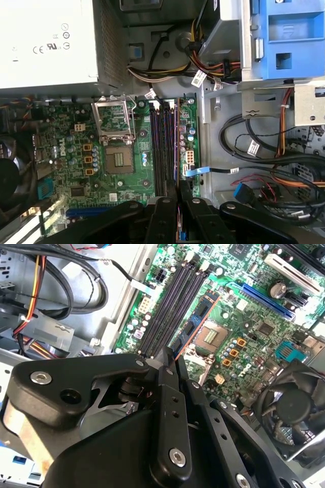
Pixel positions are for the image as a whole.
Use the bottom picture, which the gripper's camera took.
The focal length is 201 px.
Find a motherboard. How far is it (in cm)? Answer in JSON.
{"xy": [239, 310], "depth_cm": 27.8}
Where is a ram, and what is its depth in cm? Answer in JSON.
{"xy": [195, 319], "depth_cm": 14.6}
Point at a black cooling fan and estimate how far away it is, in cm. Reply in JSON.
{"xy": [292, 406], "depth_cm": 23.9}
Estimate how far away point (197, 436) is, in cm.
8.5
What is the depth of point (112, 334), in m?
0.291
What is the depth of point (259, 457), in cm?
8.8
